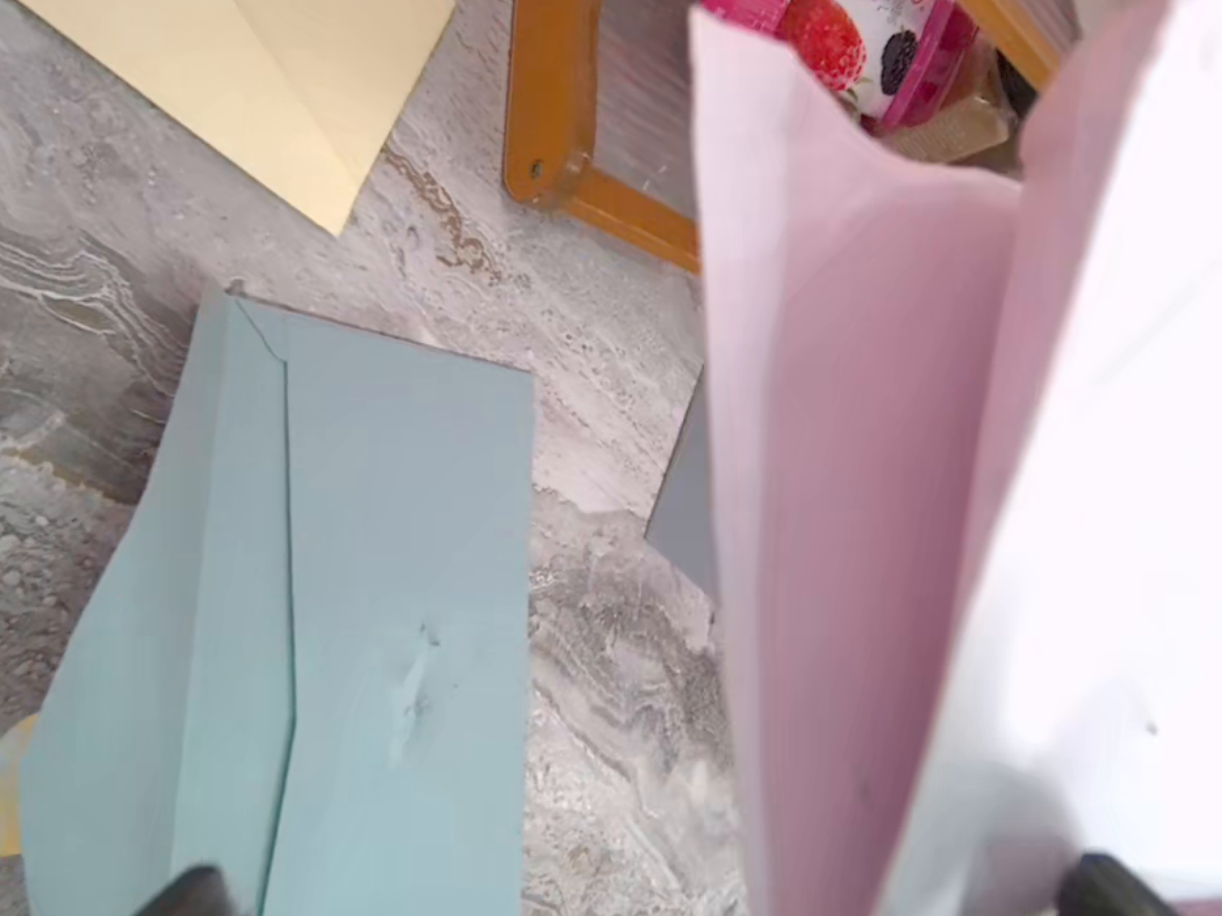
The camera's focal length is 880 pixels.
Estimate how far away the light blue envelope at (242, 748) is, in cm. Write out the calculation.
Real size ≈ 14.1 cm
Edge pixels: (31, 743), (523, 756)
Size in pixels = √((523 - 31)² + (756 - 743)²) = 492 px
Distance from the camera = focal length × real size / size in pixels = 880 × 14.1 / 492 = 25.2 cm
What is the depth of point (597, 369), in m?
0.354
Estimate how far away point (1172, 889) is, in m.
0.098
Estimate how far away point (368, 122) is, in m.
0.293
